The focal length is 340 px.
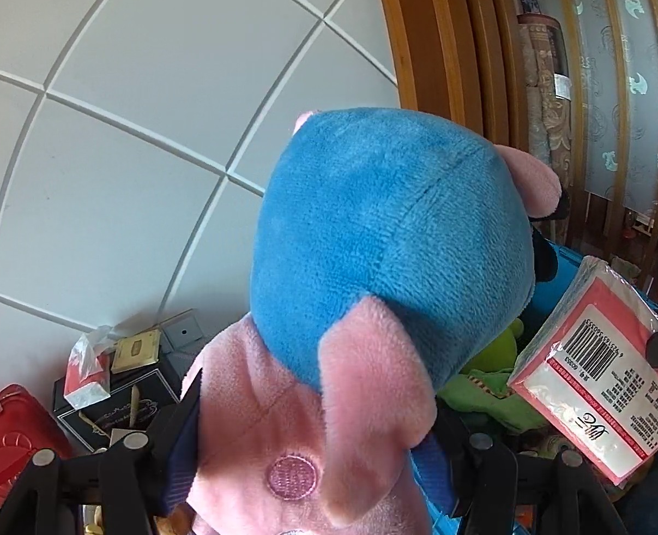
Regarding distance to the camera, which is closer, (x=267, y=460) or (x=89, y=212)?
(x=267, y=460)

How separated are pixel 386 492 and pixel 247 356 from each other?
5.4 cm

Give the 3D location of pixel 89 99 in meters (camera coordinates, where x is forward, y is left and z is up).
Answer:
(0.437, 0.426, 0.318)

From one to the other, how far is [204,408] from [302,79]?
71.3 cm

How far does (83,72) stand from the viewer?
409mm

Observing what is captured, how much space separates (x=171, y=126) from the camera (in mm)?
545

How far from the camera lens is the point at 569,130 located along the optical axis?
0.966 meters

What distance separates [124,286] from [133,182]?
21.5 centimetres

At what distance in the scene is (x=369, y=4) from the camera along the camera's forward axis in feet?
2.084

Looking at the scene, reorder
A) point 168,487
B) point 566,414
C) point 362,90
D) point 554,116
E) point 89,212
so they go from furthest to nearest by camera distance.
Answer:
1. point 554,116
2. point 362,90
3. point 89,212
4. point 566,414
5. point 168,487

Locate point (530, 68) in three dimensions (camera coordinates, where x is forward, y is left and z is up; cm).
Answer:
(86.2, -71.4, 70.1)

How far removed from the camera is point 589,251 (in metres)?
1.264

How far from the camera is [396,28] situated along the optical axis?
0.605m

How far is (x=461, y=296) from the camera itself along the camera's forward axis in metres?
0.074

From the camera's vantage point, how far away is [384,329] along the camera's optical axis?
70 millimetres

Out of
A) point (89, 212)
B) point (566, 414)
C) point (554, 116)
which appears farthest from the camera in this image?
point (554, 116)

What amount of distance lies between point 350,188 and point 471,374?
45.1cm

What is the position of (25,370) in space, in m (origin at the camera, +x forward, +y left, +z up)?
(0.504, 0.695, -0.224)

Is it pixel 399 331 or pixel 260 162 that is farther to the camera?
pixel 260 162

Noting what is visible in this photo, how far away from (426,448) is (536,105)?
1.268m

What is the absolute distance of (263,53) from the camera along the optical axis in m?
0.578

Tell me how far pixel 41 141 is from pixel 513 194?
69.2cm

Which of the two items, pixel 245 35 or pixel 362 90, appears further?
pixel 362 90
